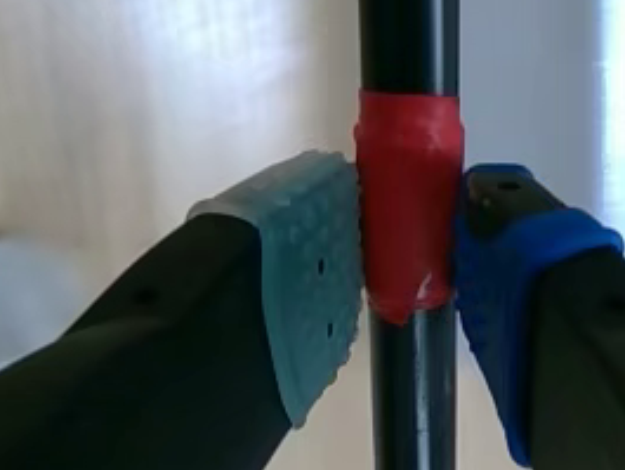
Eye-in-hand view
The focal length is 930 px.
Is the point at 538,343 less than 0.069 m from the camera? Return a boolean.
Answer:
False
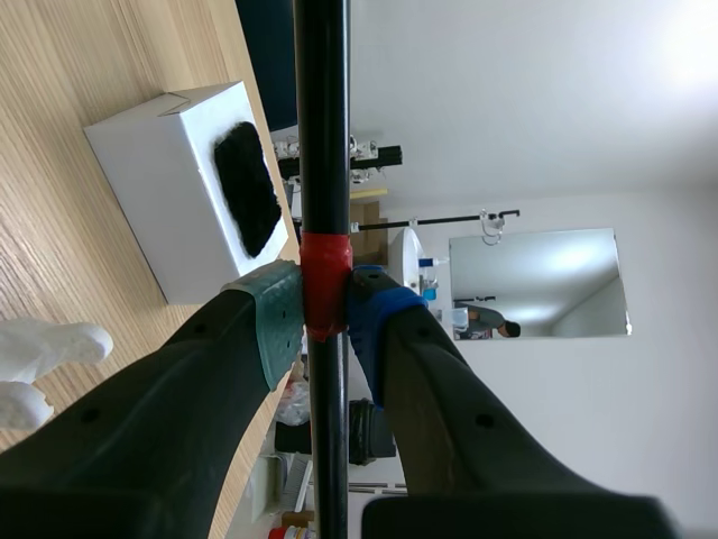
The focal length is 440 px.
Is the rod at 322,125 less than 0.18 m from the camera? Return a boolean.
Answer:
True
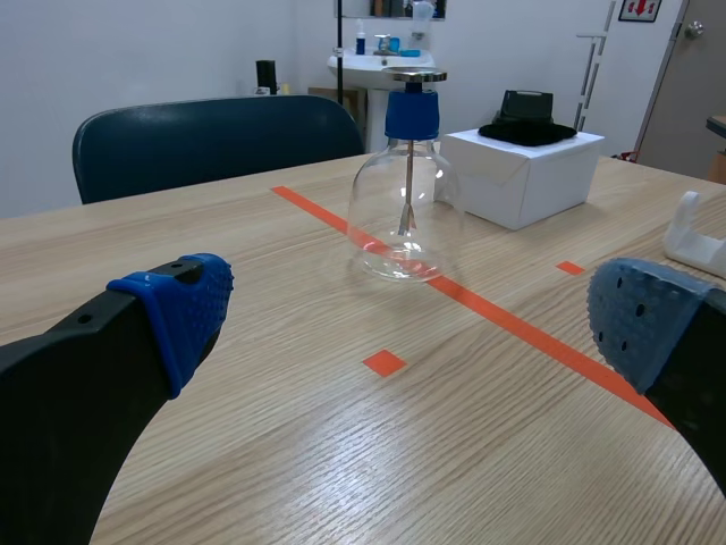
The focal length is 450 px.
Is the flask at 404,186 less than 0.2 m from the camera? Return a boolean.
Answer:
False
